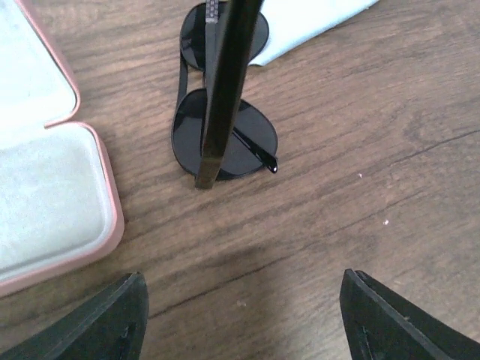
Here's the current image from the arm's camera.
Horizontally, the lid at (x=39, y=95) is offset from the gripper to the left.
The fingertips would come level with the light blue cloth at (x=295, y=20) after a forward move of 15.7cm.
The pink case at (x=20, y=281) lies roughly 9.4cm from the fingertips.
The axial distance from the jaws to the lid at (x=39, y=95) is 6.9cm.
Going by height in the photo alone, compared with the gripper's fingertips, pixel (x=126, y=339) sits lower.
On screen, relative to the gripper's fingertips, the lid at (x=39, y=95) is higher.
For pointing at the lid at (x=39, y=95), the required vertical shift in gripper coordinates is up.
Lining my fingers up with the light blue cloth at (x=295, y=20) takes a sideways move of 3.6cm right.
